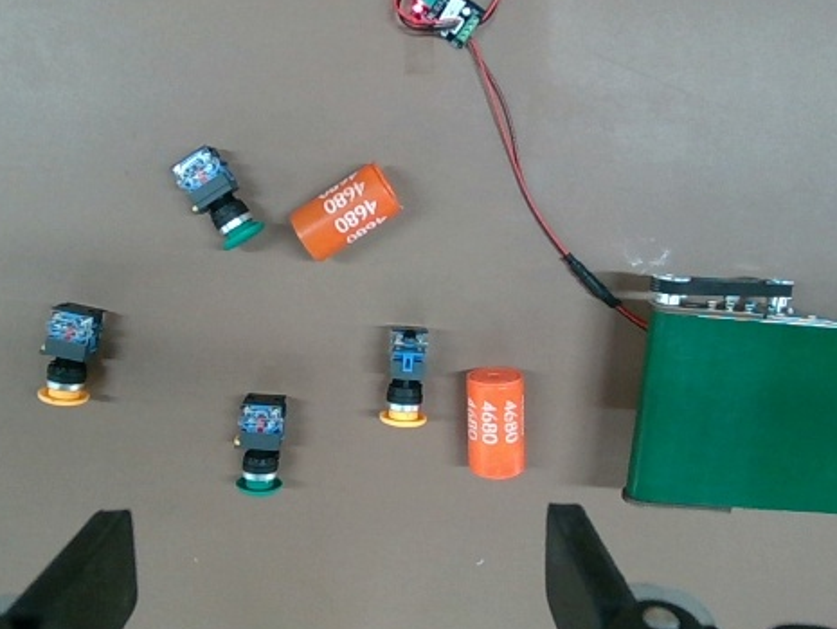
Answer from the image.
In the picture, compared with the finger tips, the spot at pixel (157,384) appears higher.
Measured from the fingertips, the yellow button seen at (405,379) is 39 centimeters away.
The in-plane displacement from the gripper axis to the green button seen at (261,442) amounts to 9 centimeters left and 12 centimeters down.
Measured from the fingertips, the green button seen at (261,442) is 42 centimeters away.
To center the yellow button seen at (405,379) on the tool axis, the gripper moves 2 centimeters right and 7 centimeters down.
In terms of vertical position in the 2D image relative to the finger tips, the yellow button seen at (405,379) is further up.
